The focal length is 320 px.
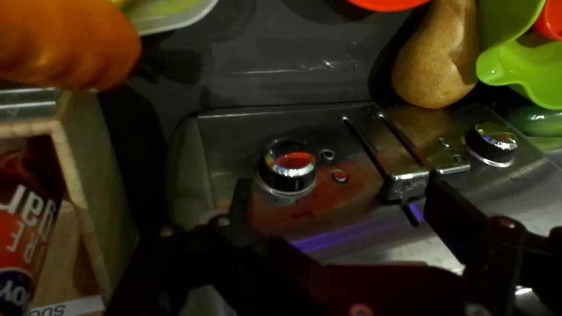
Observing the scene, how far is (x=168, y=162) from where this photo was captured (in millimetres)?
224

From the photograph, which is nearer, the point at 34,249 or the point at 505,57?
the point at 34,249

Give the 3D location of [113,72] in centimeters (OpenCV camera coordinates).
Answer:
(-6.5, -3.3, 12.6)

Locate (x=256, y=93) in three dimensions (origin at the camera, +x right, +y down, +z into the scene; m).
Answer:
(-0.021, -0.055, 0.272)

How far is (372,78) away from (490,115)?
0.11 meters

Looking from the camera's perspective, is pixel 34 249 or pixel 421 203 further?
pixel 421 203

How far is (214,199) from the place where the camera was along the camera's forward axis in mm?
176

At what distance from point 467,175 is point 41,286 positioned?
0.967 ft

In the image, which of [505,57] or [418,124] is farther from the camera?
[505,57]

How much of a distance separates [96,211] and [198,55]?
129mm

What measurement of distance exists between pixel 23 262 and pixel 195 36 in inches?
6.69

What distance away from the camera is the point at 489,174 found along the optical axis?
0.23 meters

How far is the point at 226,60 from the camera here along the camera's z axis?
0.25 metres

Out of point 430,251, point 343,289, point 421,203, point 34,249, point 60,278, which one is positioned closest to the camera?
point 343,289

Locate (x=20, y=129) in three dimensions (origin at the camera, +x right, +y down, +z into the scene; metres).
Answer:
(-0.121, -0.013, 0.150)

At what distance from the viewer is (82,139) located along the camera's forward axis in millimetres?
182

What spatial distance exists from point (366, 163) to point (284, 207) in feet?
0.23

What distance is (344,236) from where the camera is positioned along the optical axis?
0.17m

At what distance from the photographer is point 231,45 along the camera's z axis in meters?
0.24

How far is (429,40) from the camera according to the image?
246 mm

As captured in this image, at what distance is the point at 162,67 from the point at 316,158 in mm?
133

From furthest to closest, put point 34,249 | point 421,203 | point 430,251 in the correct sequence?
1. point 421,203
2. point 430,251
3. point 34,249

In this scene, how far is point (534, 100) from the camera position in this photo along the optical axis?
25.0 centimetres
